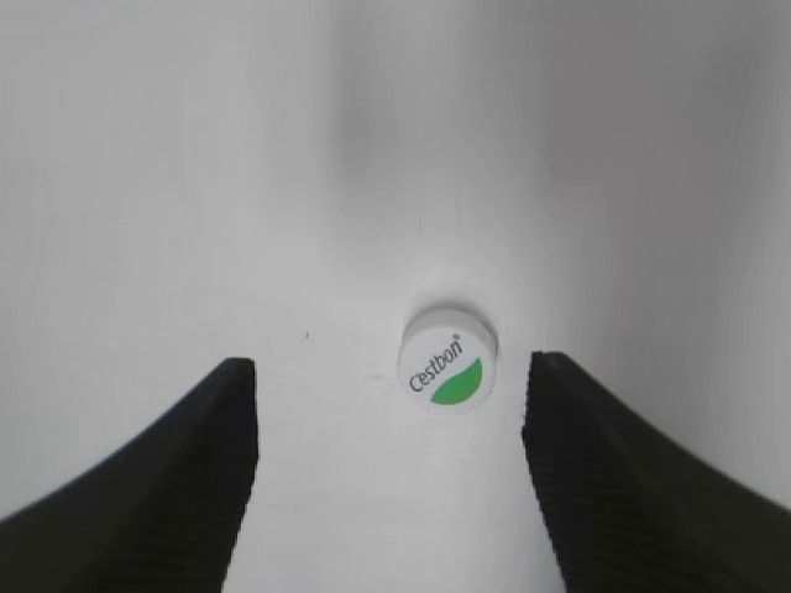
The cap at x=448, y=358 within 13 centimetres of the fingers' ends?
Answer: Yes
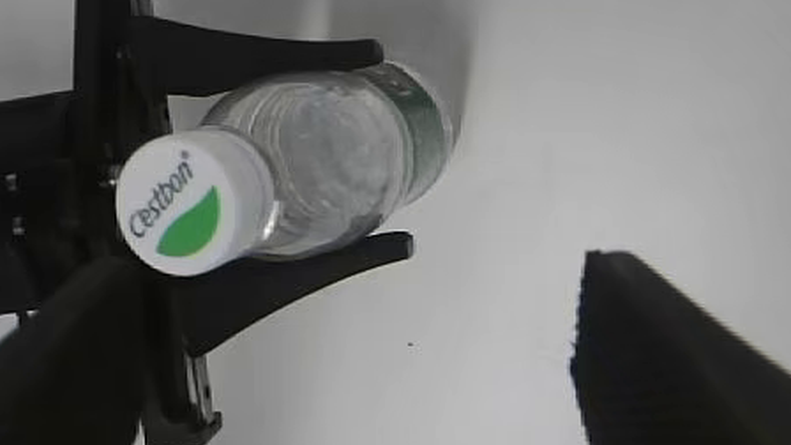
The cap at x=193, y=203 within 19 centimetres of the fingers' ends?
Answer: Yes
